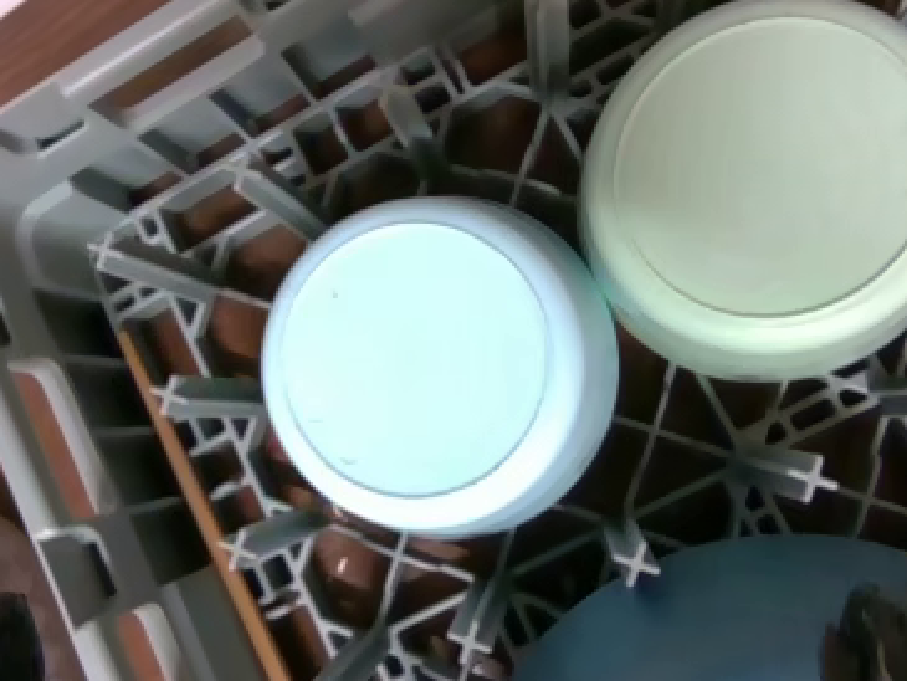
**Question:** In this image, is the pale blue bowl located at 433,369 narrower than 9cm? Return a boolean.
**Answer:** False

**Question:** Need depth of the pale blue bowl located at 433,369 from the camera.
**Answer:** Close to 23.3cm.

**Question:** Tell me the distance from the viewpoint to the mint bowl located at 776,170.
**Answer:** I'd say 21.6cm.

